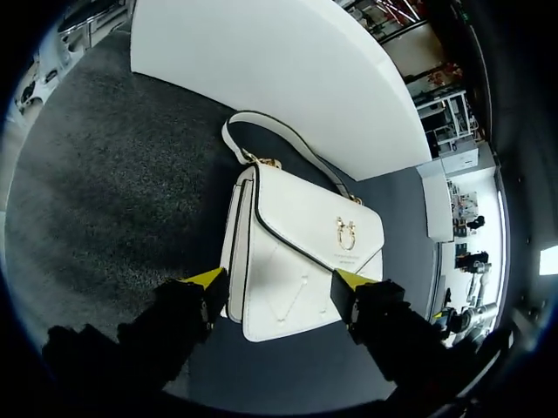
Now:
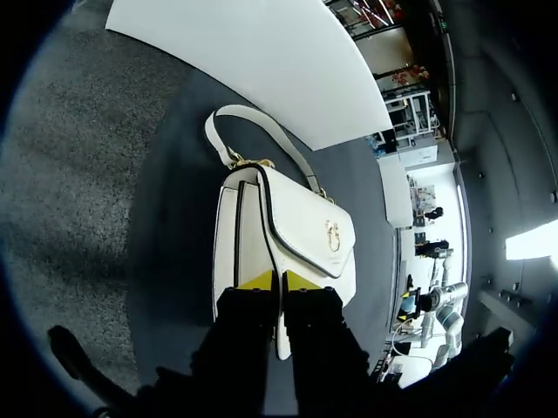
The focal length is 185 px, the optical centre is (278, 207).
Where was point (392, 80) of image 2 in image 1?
[428, 81]
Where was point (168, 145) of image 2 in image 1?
[219, 195]
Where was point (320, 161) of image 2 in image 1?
[362, 188]
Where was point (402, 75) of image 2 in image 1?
[437, 75]
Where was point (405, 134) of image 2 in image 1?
[446, 138]
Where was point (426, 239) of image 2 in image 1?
[467, 250]
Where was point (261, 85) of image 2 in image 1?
[303, 126]
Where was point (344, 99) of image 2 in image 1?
[384, 136]
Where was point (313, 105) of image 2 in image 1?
[354, 142]
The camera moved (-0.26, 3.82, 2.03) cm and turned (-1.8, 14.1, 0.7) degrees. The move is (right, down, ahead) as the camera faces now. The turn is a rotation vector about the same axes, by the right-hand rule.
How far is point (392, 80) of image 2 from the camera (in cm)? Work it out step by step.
In image 1: (428, 81)
Lens distortion: too large to triangulate
Depth by eye ≈ 206.3 cm
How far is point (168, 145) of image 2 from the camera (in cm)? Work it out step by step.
In image 1: (219, 195)
Lens distortion: too large to triangulate
Depth by eye ≈ 13.4 cm
